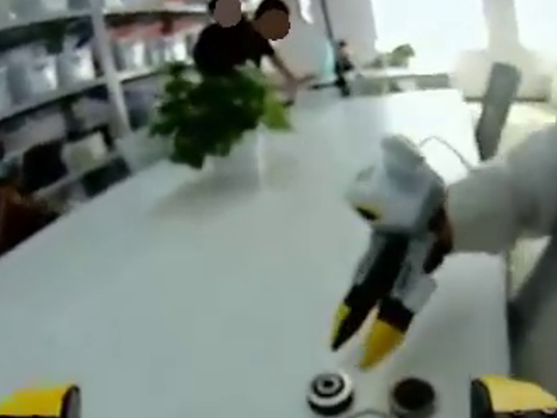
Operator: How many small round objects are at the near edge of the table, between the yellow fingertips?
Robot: Two
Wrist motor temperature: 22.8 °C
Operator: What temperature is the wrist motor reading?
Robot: 22.8 °C
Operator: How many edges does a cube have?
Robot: Twelve
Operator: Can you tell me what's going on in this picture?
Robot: A device with black and yellow gripper fingers is held over two small round objects on a long white table, with a leafy green plant, people and shelves in the background.
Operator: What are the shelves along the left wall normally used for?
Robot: Storing things
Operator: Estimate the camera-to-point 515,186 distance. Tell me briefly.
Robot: From the viewpoint of this photo, point 515,186 is 311 millimeters away.
